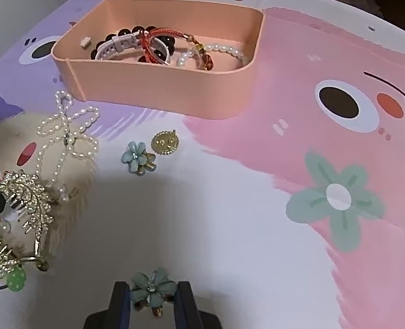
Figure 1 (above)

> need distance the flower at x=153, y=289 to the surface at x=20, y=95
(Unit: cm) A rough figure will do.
27 centimetres
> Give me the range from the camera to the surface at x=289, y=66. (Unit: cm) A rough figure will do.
27 centimetres
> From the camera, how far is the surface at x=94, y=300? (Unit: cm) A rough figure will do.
14 centimetres
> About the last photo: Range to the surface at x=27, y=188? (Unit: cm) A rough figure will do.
16 centimetres
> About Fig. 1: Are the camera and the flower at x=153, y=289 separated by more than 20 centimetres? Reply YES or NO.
NO
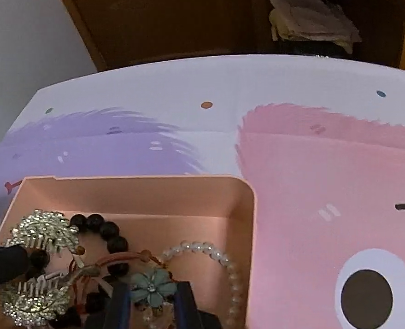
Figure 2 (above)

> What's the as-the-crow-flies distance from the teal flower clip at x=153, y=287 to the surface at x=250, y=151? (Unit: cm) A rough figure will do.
16 centimetres
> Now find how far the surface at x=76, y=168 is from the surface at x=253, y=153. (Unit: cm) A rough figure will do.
17 centimetres
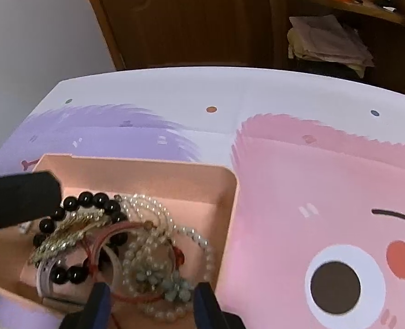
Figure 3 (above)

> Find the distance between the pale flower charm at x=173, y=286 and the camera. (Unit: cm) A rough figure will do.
17 centimetres
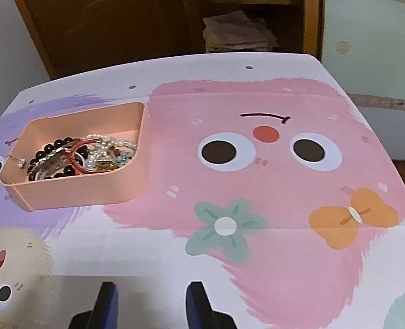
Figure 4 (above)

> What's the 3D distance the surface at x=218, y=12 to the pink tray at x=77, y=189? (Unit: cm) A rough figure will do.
137 centimetres
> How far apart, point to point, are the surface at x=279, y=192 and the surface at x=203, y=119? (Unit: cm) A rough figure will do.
15 centimetres
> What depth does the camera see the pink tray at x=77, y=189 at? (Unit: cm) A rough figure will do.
27 centimetres
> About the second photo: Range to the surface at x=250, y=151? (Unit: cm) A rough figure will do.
24 centimetres
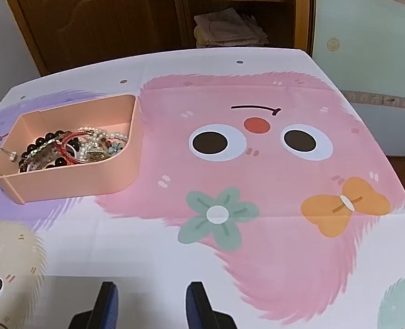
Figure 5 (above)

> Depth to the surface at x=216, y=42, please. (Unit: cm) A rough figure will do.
111 centimetres
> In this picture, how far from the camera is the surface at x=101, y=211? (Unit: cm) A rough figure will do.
27 centimetres
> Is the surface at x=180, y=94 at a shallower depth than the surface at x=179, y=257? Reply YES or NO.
NO
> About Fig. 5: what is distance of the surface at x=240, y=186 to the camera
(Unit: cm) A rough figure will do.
29 centimetres
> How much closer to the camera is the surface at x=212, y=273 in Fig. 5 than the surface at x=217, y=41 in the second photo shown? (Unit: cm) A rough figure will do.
108 centimetres
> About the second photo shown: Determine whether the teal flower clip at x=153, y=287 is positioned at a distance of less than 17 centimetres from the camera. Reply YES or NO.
YES
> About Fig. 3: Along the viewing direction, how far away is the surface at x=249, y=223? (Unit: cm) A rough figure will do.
22 centimetres
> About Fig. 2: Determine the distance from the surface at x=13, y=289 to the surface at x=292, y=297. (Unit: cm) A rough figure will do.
17 centimetres
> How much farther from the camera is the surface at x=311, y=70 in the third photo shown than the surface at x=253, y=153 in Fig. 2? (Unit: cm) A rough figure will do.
69 centimetres
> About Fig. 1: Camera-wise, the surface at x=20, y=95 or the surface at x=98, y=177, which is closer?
The surface at x=98, y=177
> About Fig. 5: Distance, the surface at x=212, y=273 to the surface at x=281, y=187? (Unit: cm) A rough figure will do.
12 centimetres
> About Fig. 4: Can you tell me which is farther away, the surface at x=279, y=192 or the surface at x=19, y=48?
The surface at x=19, y=48
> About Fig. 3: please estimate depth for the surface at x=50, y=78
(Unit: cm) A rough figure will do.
101 centimetres
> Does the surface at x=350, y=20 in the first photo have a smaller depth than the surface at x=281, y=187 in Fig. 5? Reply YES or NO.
NO
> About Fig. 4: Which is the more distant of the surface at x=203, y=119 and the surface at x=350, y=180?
The surface at x=203, y=119
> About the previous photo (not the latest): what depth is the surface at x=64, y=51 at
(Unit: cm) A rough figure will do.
141 centimetres
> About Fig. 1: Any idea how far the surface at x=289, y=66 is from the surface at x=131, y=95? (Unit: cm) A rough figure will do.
16 centimetres
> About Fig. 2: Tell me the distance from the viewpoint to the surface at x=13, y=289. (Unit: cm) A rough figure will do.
13 centimetres
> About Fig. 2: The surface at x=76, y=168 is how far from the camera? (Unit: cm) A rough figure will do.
26 centimetres
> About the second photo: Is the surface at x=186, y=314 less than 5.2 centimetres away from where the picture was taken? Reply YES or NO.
NO
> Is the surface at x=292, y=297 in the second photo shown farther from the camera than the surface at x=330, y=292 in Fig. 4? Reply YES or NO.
NO
